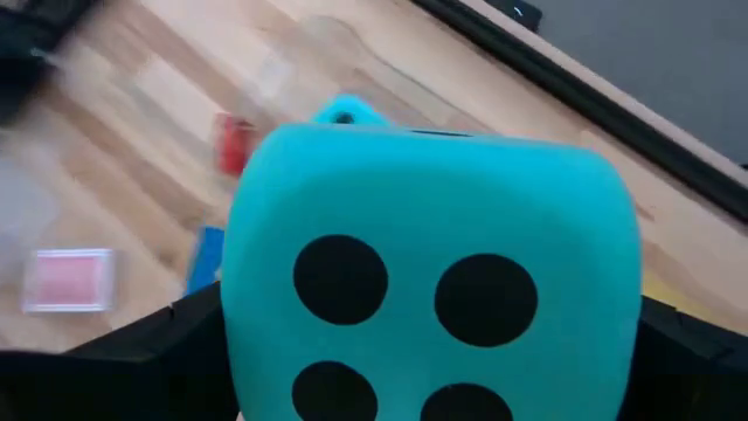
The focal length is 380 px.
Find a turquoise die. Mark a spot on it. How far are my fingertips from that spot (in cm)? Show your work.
Where the fingertips would meet: pixel (411, 277), depth ~ 10.9 cm
Turquoise die: pixel (424, 200), depth ~ 6.4 cm
Ahead = object depth - fingertip depth = 6.4 - 10.9 = -4.5 cm
Right of the fingertips ~ -0.2 cm
Down from the fingertips ~ -2.1 cm
Total distance = sqrt(ahead**2 + right**2 + down**2) = sqrt((-4.5)**2 + (-0.2)**2 + (-2.1)**2) = 5.0 cm
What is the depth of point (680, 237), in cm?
36.0
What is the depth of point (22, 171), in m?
0.450
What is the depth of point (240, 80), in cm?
43.4
